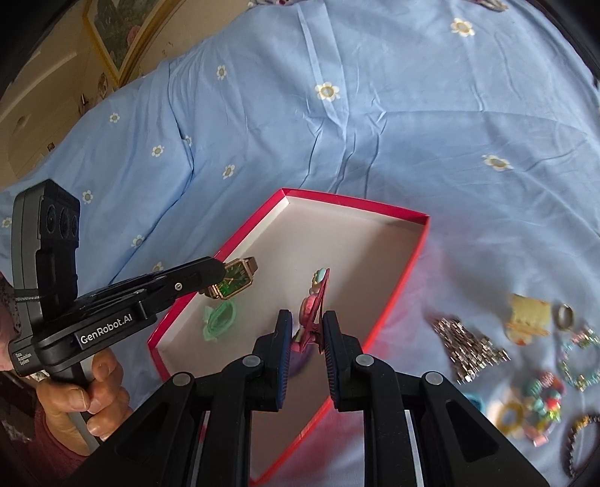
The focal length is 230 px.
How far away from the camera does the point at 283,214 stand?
32.6 cm

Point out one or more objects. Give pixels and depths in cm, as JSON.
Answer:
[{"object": "green clip", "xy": [220, 317], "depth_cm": 23.6}, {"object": "blue sheet", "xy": [375, 111], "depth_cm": 34.7}, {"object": "pink hair clip", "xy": [315, 304], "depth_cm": 13.2}]

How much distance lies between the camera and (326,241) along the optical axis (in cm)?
26.4

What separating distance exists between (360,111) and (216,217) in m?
0.347

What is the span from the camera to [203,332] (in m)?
0.218

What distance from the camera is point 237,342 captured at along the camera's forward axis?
218 millimetres

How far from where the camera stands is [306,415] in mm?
149

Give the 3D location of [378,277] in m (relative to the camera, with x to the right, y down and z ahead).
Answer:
(0.069, 0.019, 0.209)

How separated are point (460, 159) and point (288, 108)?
352mm

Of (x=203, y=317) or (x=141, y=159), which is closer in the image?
(x=203, y=317)

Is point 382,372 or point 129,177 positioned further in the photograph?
point 129,177

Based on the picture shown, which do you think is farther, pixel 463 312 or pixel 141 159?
pixel 141 159

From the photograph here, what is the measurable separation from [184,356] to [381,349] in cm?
21.4

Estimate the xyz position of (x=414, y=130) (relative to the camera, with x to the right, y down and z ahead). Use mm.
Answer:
(184, -214, 316)

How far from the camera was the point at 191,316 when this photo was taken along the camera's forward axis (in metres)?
0.263

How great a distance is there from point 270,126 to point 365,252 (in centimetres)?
39.4

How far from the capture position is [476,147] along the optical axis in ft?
0.816

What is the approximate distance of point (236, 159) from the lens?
547 millimetres
